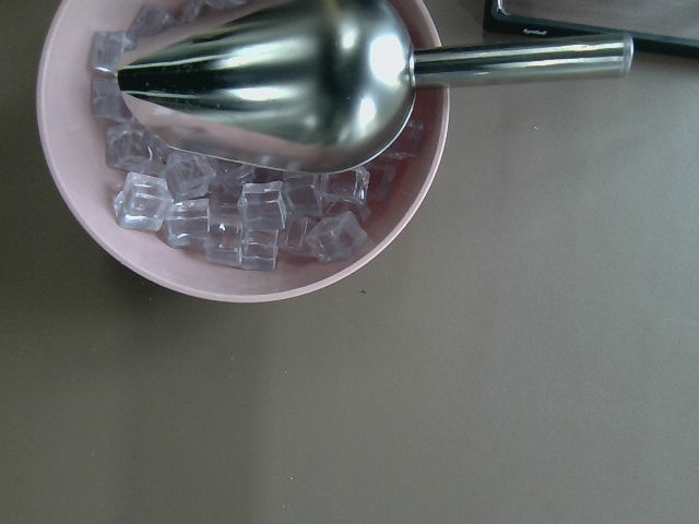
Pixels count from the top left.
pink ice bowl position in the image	240,273
